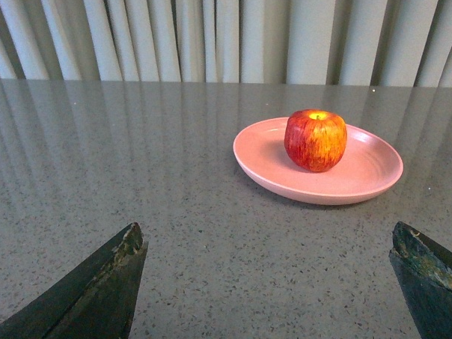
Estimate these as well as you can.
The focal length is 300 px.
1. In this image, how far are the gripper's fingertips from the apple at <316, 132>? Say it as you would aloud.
twenty-four centimetres
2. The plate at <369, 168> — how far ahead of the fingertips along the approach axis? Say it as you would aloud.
twenty-three centimetres
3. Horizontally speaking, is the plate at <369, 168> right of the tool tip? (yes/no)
yes
